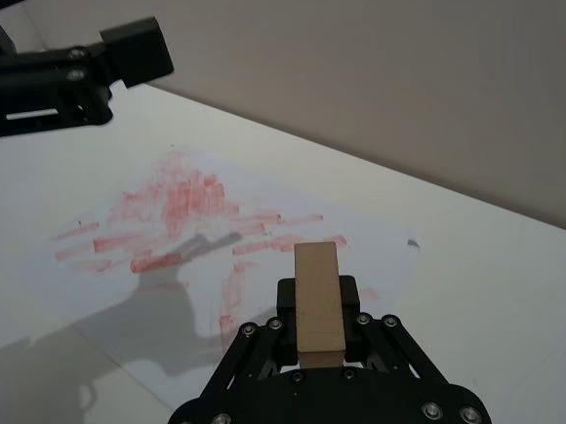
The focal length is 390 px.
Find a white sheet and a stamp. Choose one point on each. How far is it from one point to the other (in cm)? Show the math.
White sheet: at (189, 240), depth: about 34.3 cm
Stamp: at (317, 295), depth: about 15.2 cm
Difference in the image plane: about 10.8 cm
Depth difference = 34.3 - 15.2 = 19.1 cm
Distance = sqrt(difference in the image plane^2 + depth difference^2) = sqrt(10.8^2 + 19.1^2) = 21.9 cm
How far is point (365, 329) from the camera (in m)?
0.142
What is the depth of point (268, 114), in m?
0.475
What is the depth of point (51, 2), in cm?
61.0
